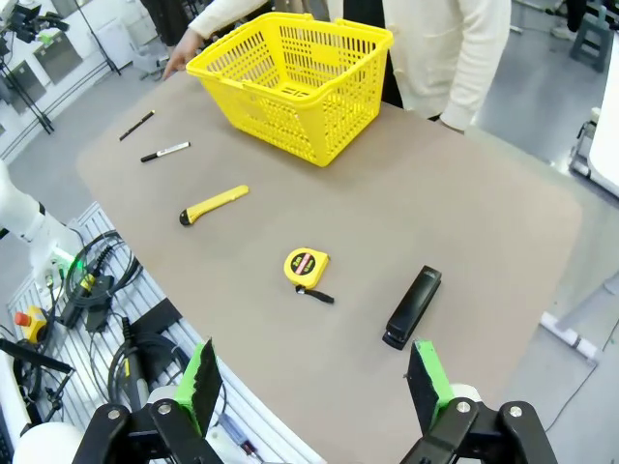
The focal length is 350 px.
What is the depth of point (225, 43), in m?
0.66
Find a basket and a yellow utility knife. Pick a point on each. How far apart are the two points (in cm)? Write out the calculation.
Basket: at (293, 79), depth ≈ 79.5 cm
Yellow utility knife: at (198, 210), depth ≈ 64.4 cm
Difference in the image plane ≈ 37.6 cm
Depth difference = 79.5 − 64.4 = 15.1 cm
Distance = √(difference in the image plane² + depth difference²) = √(37.6² + 15.1²) = 40.5 cm
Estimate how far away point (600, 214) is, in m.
1.40
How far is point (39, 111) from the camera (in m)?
3.07
